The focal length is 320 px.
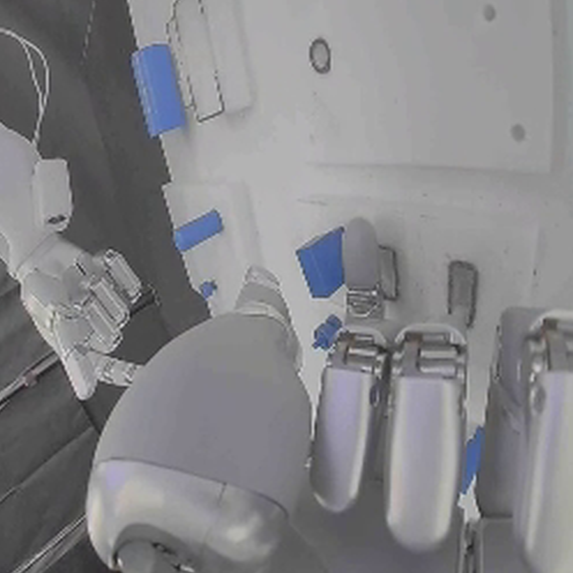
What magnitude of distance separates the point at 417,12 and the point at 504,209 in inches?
2.46

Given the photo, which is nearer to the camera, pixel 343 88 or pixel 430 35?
pixel 430 35

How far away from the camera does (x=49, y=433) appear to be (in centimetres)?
88.4

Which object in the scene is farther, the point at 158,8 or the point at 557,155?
the point at 158,8

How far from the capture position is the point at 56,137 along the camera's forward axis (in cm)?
78.9

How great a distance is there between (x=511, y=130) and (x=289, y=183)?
12.6cm

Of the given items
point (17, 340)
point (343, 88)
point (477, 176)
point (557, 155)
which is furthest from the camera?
point (17, 340)

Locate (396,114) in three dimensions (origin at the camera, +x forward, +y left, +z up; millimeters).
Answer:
(107, -41, 52)

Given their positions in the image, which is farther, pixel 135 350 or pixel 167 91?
pixel 135 350

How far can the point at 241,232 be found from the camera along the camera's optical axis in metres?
0.23

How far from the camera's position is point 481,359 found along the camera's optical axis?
0.12m

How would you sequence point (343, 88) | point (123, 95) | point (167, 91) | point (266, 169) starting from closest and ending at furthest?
point (343, 88)
point (266, 169)
point (167, 91)
point (123, 95)

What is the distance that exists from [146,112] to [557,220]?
0.28 m

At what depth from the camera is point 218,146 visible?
23.2cm

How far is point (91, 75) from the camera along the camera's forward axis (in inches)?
20.16

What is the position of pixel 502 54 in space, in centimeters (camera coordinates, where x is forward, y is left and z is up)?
(7.1, -6.4, 5.6)

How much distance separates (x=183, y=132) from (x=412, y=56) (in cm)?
23.1

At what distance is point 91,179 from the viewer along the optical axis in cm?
86.1

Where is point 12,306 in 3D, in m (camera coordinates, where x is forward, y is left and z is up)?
(0.799, 0.888, -0.048)

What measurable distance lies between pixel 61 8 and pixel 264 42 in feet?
3.60

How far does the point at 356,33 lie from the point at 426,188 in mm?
56

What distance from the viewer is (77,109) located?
80.4 cm

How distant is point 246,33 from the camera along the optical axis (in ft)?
0.52
